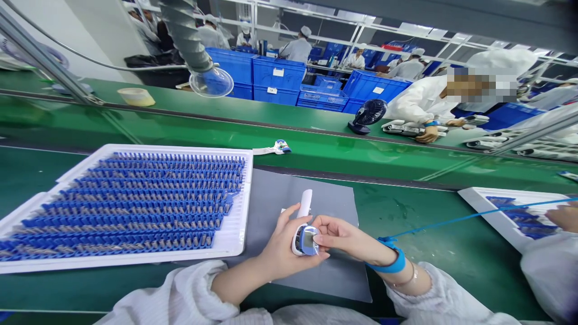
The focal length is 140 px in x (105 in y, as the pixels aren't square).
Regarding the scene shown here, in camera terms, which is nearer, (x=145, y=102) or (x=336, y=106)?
(x=145, y=102)

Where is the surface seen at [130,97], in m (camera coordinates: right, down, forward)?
(-0.691, -0.400, 0.633)

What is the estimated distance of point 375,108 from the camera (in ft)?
2.085

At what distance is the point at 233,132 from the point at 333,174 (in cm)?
68.9

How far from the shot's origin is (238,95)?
1734 mm

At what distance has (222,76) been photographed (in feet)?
1.944

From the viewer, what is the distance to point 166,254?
0.752 feet

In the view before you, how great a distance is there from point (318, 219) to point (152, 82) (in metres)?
2.529

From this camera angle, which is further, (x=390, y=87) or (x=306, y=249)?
(x=390, y=87)

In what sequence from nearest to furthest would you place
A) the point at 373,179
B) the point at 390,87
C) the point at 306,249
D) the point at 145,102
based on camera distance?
the point at 306,249 → the point at 373,179 → the point at 145,102 → the point at 390,87

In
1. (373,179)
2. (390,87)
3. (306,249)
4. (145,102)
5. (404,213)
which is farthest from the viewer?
(390,87)

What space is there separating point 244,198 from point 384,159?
1404 mm

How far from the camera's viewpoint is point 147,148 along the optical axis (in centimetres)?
39.8

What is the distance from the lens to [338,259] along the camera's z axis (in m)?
0.297

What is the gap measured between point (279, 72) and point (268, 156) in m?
1.579

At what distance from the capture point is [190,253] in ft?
0.760

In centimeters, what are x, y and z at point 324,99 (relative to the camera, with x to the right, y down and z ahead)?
(51.9, -108.6, 176.4)

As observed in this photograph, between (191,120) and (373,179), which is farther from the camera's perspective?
(191,120)

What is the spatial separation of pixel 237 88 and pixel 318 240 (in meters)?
2.113

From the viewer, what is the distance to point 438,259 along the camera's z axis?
0.327 m

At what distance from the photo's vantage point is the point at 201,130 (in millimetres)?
825

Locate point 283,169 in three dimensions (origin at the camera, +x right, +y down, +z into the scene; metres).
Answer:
(-0.001, 0.023, 0.463)

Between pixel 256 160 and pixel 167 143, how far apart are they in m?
0.743
